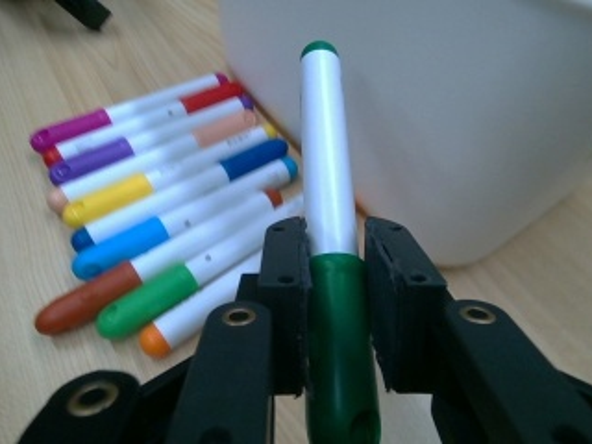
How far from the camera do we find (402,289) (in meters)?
0.075

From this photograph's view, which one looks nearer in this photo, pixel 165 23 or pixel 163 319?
pixel 163 319

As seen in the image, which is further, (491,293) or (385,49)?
(491,293)

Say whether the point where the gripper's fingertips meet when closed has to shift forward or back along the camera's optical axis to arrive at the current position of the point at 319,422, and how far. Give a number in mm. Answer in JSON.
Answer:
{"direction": "back", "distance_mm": 33}

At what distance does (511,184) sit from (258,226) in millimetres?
123

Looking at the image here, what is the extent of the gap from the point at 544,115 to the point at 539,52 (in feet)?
0.071

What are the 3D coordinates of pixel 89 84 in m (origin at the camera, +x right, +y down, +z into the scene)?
(-0.152, -0.102, 0.297)

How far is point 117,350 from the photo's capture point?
0.185 m

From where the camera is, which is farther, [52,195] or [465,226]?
[52,195]

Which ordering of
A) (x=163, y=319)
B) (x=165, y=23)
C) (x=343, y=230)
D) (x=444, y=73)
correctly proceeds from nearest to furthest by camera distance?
1. (x=343, y=230)
2. (x=444, y=73)
3. (x=163, y=319)
4. (x=165, y=23)

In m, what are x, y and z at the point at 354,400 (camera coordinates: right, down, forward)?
(0.012, 0.035, 0.079)

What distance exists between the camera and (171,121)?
0.855ft

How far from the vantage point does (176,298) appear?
19.1cm

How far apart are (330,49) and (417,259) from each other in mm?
118

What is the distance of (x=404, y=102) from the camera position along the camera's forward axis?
168 millimetres

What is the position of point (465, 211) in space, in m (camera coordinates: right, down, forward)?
(0.075, -0.005, 0.177)

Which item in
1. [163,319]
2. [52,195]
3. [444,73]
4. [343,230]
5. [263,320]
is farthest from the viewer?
[52,195]

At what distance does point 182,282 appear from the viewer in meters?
0.193

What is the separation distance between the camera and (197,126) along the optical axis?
0.852 ft

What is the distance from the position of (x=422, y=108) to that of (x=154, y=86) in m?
0.220

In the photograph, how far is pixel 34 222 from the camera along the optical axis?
222 millimetres

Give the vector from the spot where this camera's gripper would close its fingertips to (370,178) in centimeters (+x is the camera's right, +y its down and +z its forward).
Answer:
(3.0, -3.0, 10.1)

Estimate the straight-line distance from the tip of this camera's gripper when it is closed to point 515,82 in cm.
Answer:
8.0

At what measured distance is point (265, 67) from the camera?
247 mm

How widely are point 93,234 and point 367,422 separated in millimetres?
174

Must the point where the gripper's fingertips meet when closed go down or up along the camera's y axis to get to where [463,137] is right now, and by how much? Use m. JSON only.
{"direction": "up", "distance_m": 0.039}

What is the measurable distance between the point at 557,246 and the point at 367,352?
21.5 cm
